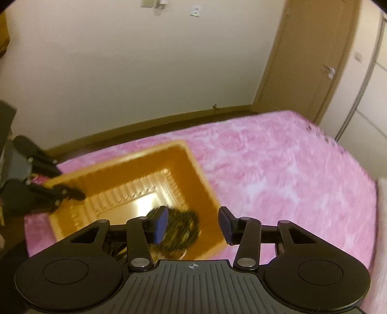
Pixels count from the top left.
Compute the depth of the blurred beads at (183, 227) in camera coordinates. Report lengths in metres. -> 0.314 m.
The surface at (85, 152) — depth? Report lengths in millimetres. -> 1198 mm.
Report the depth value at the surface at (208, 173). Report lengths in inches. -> 17.8 in.
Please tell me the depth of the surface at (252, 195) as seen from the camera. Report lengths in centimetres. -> 44.4 cm.
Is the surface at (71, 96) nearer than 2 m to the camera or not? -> Yes.
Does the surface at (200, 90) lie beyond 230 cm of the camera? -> No.
